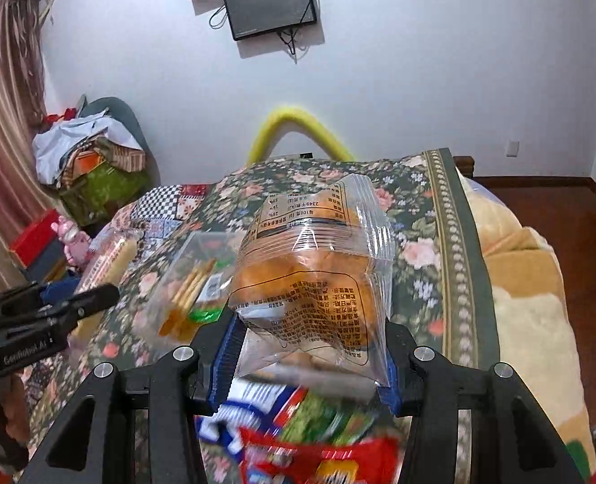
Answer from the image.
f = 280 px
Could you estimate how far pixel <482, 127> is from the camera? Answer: 45.2 inches
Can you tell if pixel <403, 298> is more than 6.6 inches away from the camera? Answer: yes
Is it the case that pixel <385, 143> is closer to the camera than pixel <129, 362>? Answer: no
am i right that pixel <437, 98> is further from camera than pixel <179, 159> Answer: no
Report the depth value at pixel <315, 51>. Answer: 41.9 inches
